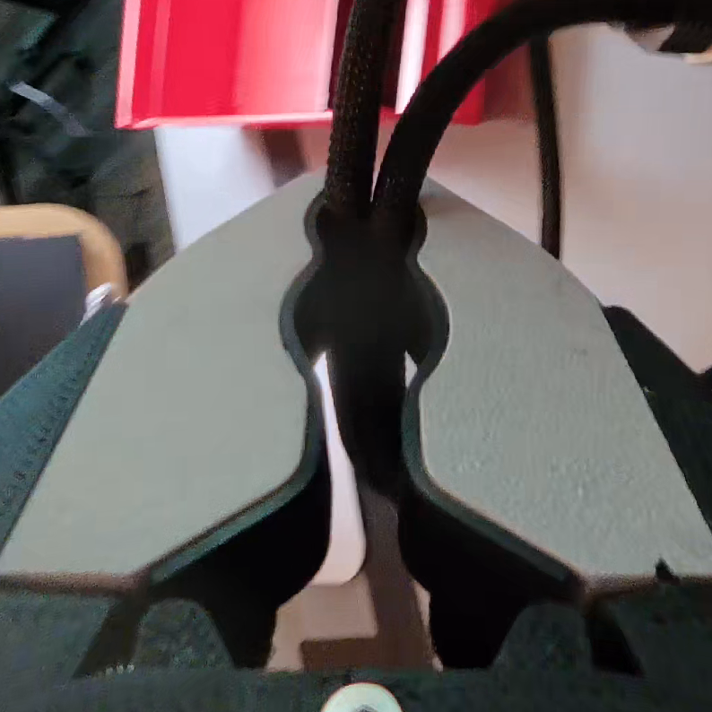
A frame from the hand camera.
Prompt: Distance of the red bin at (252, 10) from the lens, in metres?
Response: 0.592

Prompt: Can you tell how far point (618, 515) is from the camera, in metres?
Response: 0.072

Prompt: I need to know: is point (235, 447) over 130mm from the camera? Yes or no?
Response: No

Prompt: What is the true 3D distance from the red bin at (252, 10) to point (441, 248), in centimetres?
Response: 57.6

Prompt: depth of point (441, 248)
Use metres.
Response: 0.105

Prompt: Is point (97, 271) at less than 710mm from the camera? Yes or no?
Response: Yes

